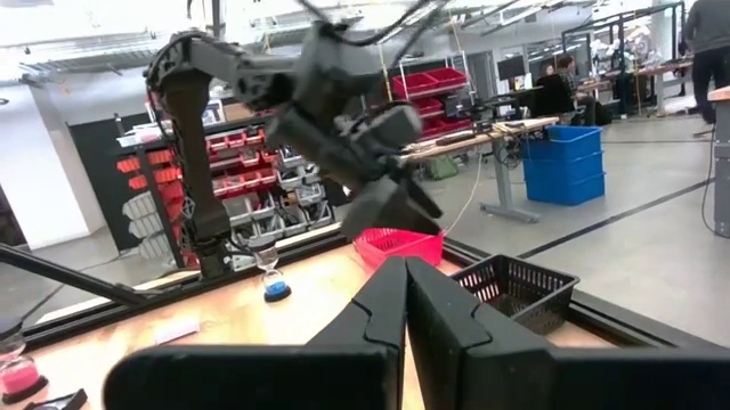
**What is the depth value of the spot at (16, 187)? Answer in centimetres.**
409.4

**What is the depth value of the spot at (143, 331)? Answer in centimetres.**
59.2

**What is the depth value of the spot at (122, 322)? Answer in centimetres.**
64.6

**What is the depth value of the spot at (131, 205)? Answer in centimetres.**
246.3

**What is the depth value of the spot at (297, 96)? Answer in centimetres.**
36.6

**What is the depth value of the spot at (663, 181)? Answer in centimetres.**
300.6

